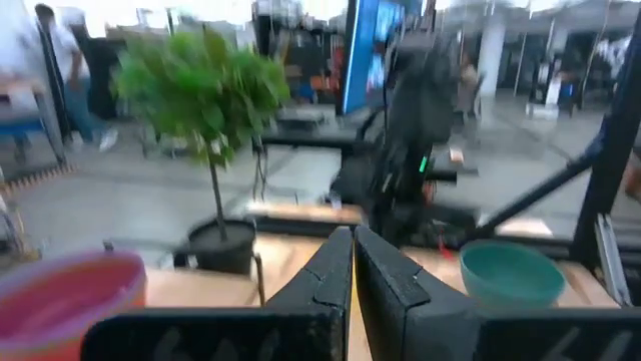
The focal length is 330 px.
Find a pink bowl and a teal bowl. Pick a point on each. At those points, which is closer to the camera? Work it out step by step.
Pink bowl: pixel (63, 292), depth ≈ 31.0 cm
Teal bowl: pixel (513, 279), depth ≈ 55.7 cm
Comparison: 31.0 < 55.7
Answer: pink bowl
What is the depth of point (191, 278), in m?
0.38
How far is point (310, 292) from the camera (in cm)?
6.3
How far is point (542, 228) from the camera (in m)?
0.74
